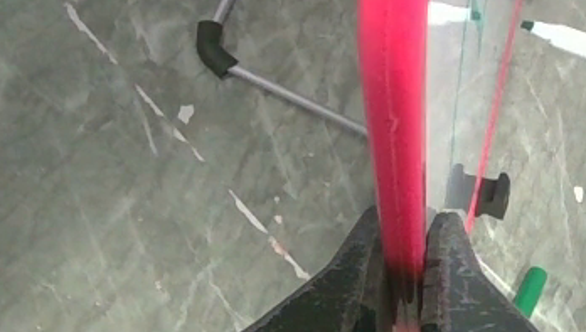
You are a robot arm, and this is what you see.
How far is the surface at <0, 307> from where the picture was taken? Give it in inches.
11 inches.
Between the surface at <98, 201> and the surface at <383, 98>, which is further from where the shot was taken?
The surface at <98, 201>.
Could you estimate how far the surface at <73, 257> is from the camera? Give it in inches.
11 inches.
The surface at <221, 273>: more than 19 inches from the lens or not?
Nope.
